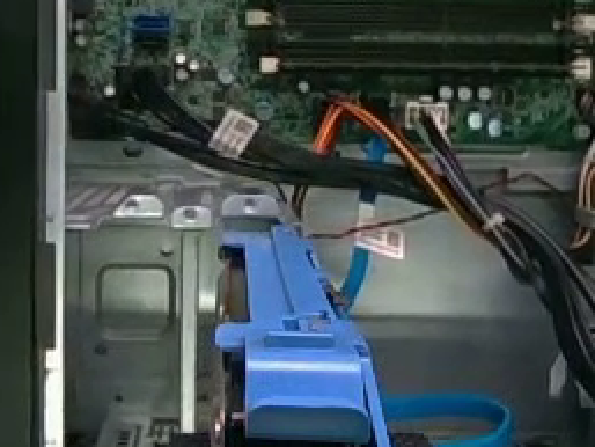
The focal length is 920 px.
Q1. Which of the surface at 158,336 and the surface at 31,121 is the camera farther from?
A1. the surface at 158,336

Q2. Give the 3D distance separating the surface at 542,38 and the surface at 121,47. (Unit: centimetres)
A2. 19.2 centimeters

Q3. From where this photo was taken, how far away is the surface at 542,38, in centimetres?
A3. 42.2 centimeters

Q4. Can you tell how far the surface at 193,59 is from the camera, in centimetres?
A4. 41.2 centimeters

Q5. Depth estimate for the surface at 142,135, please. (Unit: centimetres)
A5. 36.5 centimeters

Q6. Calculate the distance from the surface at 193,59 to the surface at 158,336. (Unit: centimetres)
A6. 13.3 centimeters

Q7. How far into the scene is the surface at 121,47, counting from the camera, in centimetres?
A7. 40.8 centimeters

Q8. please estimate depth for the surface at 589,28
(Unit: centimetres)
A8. 41.3 centimeters

